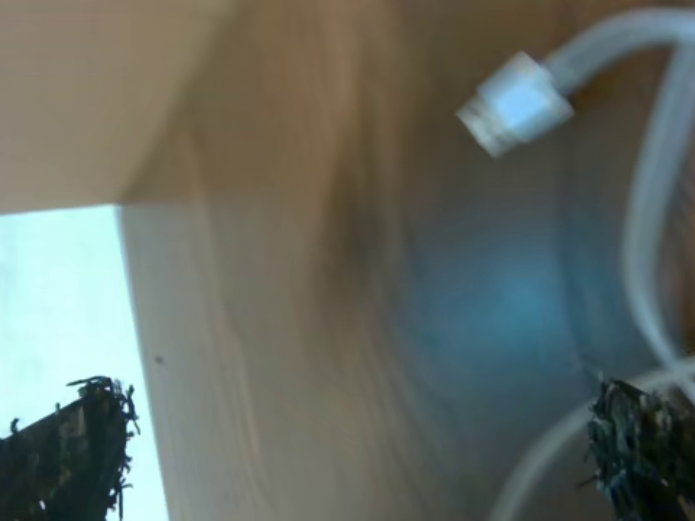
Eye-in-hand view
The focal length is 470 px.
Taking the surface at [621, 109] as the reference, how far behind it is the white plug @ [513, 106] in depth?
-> 2.1 centimeters
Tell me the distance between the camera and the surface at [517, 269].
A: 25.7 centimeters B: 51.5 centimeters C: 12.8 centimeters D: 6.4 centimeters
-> C: 12.8 centimeters
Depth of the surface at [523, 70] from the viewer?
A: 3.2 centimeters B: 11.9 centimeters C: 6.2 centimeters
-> B: 11.9 centimeters
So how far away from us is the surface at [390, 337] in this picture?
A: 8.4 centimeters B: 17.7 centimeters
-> B: 17.7 centimeters
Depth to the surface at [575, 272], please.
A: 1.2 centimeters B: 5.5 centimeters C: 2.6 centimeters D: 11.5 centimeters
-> D: 11.5 centimeters
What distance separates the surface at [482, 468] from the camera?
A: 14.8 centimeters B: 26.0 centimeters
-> A: 14.8 centimeters
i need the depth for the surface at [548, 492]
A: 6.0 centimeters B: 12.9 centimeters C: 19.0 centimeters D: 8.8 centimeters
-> B: 12.9 centimeters
